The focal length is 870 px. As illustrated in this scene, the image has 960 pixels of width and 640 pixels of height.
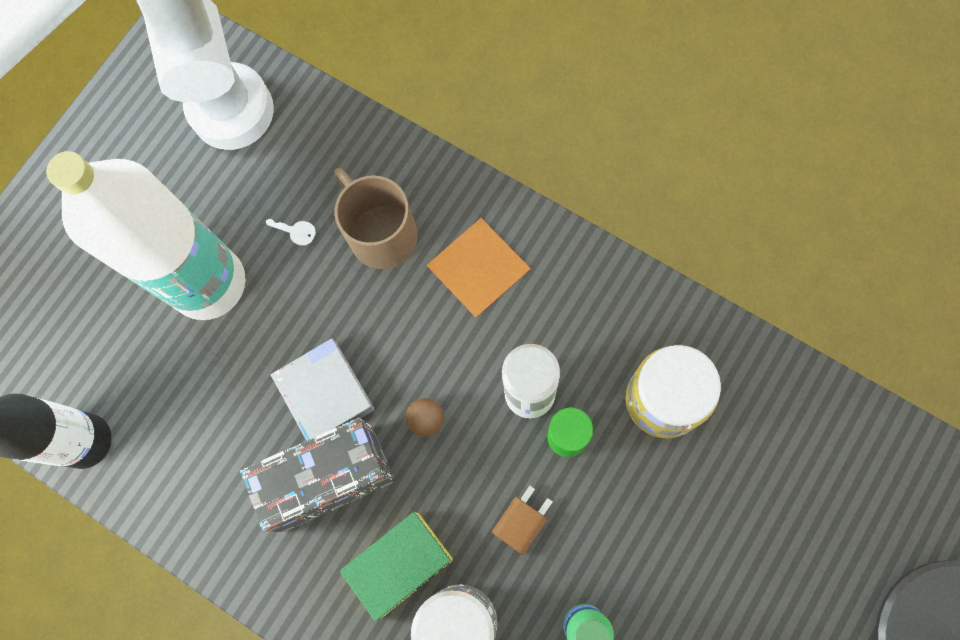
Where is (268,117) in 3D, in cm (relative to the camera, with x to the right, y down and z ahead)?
(-24.5, -23.5, 101.0)

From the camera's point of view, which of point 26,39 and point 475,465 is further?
point 475,465

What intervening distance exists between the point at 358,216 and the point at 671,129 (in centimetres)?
120.4

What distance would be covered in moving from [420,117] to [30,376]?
4.085 ft

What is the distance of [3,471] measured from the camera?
187.8 cm

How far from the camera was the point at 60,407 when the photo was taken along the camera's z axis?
33.83 inches

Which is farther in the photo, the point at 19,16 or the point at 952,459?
the point at 952,459

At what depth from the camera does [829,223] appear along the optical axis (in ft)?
6.297

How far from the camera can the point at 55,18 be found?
753 mm

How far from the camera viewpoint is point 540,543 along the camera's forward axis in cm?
89.4

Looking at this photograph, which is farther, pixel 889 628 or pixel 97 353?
pixel 97 353

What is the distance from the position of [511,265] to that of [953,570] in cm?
53.7

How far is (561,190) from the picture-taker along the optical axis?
1969mm

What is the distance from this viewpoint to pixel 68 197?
701mm

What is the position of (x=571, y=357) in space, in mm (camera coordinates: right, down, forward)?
(99, 40, 939)

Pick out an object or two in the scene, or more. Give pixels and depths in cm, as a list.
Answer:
- box (322, 390): 91.6 cm
- tile (478, 267): 96.6 cm

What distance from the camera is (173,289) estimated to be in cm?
85.6

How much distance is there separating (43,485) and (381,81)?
3.840 ft
